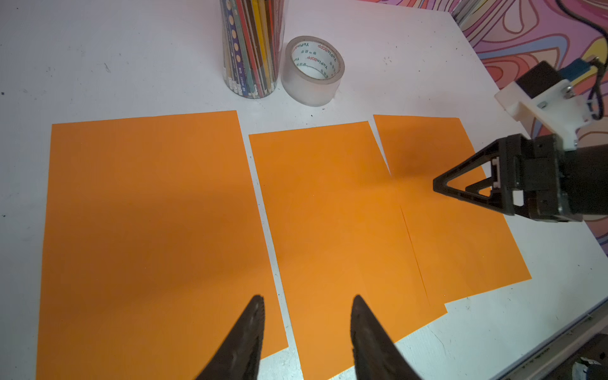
Check: the spot at (325, 196) nearer than 20 inches to camera? Reply YES or NO.
YES.
I want to know how far the spot at (96, 110) is from the spot at (369, 302).
16.2 inches.
What is the distance between the camera and the spot at (218, 93)?
12.6 inches.
Which is nearer to us in this shot, the spot at (252, 119) or the spot at (175, 144)?
The spot at (175, 144).
For this image, determine the depth of the spot at (96, 110).
10.5 inches.
distance from camera to the spot at (214, 105)?
12.2 inches.
How far back from the lens is the spot at (369, 302)?
10.5 inches.
Can you estimate how far the spot at (218, 93) is from the spot at (214, 105)?
0.9 inches.
